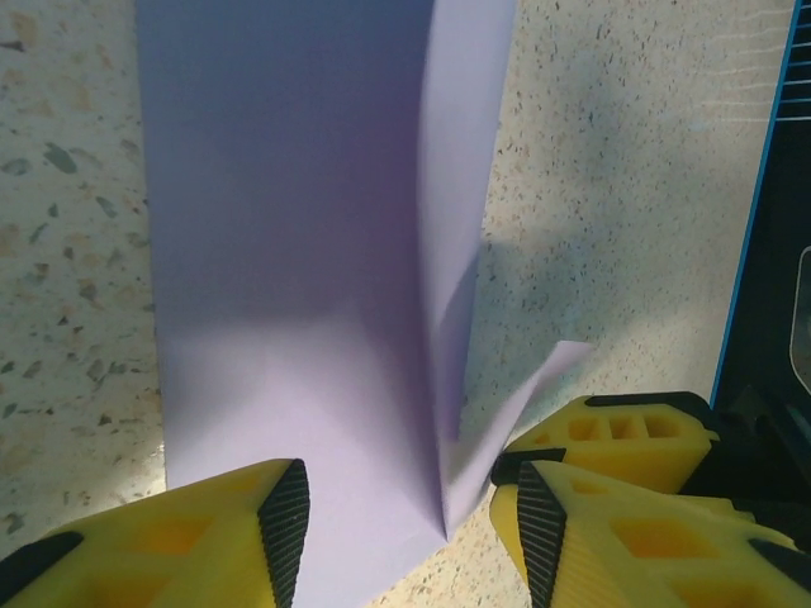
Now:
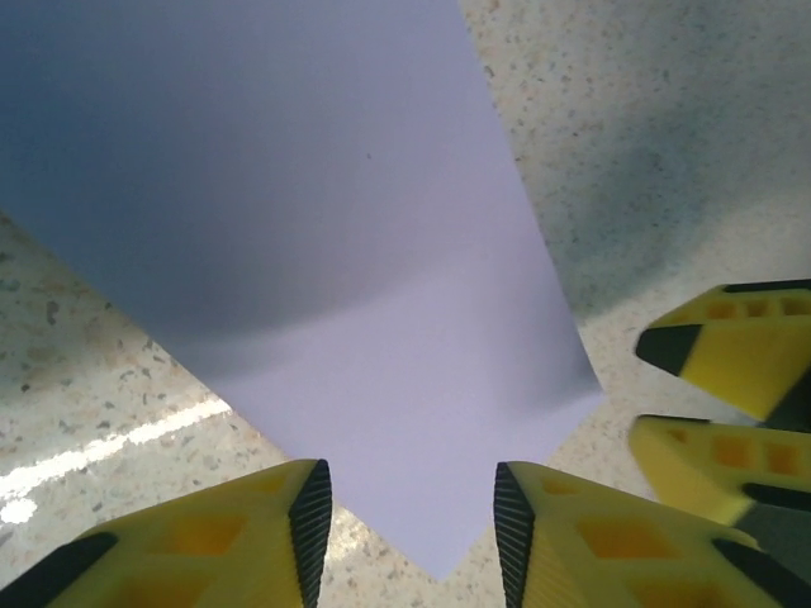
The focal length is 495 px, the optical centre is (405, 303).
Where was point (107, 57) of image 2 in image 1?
out of view
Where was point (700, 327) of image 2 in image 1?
moved
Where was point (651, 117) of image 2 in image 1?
[576, 158]
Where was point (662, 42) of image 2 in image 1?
[589, 82]
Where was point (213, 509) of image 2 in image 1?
on the gripper
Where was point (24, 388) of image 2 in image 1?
out of view
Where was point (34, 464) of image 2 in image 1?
out of view
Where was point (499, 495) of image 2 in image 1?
on the gripper
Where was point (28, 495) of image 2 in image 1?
out of view
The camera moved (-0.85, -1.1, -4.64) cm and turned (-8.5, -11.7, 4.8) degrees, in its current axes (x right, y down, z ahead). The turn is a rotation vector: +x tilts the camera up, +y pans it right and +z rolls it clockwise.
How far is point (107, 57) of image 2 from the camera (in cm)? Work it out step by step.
In image 1: out of view, so can't triangulate
Depth ≈ 9.8 cm
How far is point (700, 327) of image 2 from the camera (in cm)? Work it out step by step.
In image 1: it moved, so can't triangulate
Depth ≈ 18.2 cm
